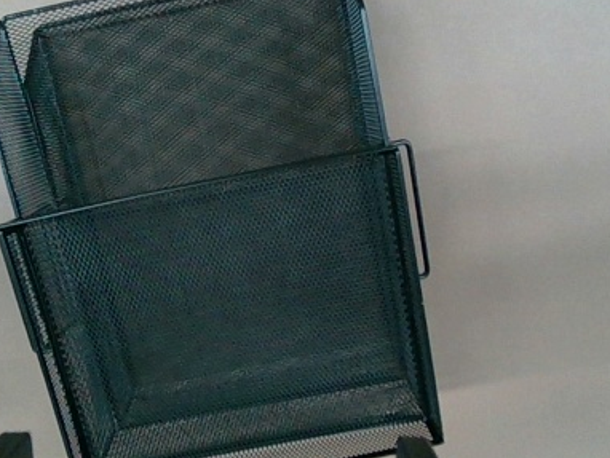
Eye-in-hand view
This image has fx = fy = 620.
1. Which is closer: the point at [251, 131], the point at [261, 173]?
The point at [261, 173].
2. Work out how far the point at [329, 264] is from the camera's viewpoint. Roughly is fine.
0.54 m.
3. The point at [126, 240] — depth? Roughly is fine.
0.52 m.
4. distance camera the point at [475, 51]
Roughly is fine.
0.51 m.
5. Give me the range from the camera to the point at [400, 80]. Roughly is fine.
0.51 m.
